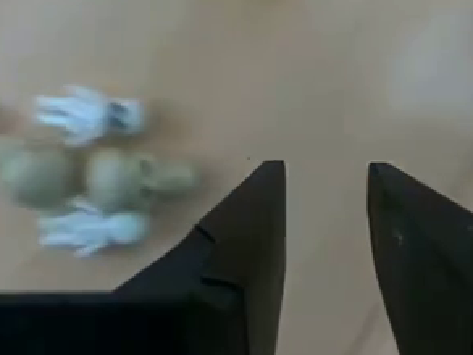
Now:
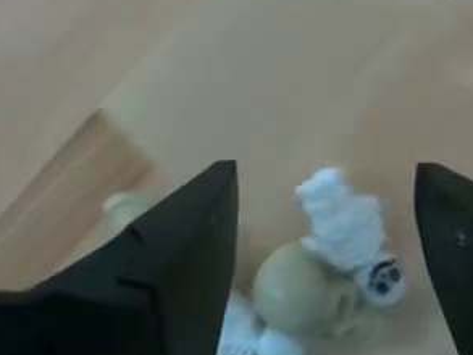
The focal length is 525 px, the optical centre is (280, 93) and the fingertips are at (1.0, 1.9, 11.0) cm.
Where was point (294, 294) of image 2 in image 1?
[118, 183]
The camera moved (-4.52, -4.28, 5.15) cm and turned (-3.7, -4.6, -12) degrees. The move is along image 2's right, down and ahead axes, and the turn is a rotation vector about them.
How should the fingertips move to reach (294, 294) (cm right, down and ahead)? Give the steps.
In image 1: (118, 183)
Lens distortion: small
Corrected for the turn = (118, 183) rotated by (3.7, 4.6, 12) degrees = (153, 117)
Disparity in y = 117 - 294 = -177 px
Pixels from centre = 117 - 93 = 24 px
Depth = (focal length * move down - pixels from centre * move ahead) / disparity = (525 * (-4.28) - 24 * 5.15) / (-177) = (-2247 - 123.6) / (-177) = -2370.6 / (-177) = 13.4 cm
Right of the camera = (x - centre x) * depth / focal length = (294 - 280) * 13.4 / 525 = 0.4 cm
Down from the camera = (y - centre y) * depth / focal length = (294 - 93) * 13.4 / 525 = 5.1 cm
Offset = (right, down, depth) - fingertips = (0.4, 5.1, 13.4) - (1.0, 1.9, 11.0) = (-0.6, 3.2, 2.4) cm
Would the fingertips close on that exact spot? no
